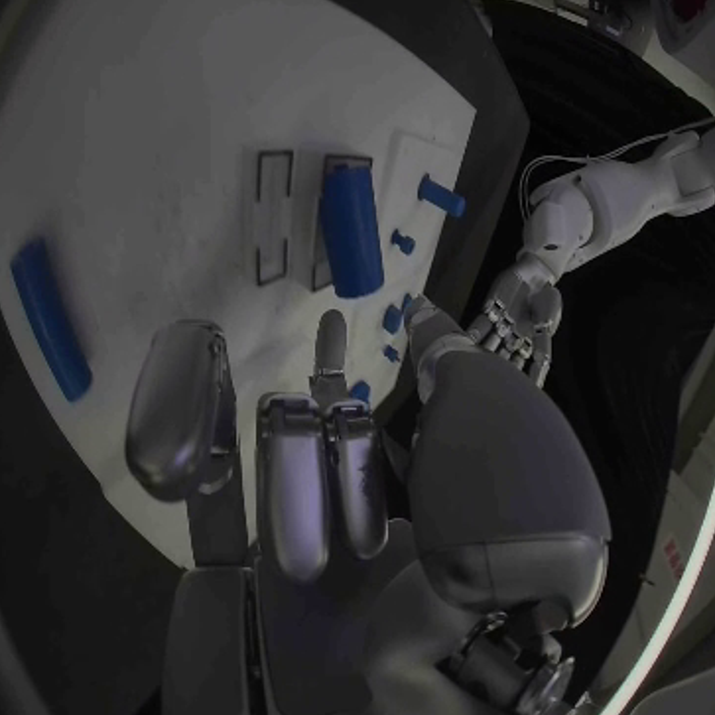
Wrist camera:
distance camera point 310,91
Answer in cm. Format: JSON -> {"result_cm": 11}
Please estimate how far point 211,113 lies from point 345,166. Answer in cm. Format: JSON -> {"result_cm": 7}
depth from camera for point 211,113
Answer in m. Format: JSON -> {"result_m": 0.09}
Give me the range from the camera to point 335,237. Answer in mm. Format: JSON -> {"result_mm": 140}
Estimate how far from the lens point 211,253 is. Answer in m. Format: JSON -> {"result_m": 0.12}
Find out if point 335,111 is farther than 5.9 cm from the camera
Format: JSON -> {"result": true}
